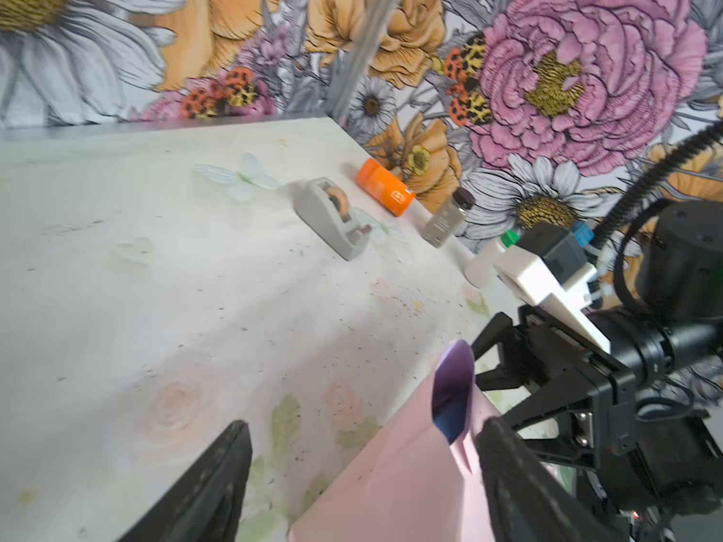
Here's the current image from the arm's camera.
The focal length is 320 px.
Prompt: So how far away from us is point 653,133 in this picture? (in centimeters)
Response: 51.6 centimeters.

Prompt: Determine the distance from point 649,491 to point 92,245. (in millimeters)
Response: Just about 635 millimeters.

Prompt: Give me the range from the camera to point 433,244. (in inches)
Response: Roughly 24.3 inches.

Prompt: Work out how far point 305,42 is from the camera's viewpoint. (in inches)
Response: Approximately 23.4 inches.

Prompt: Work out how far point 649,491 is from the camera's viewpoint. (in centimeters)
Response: Point 649,491 sits about 36.5 centimeters away.

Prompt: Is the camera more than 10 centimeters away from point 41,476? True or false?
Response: True.

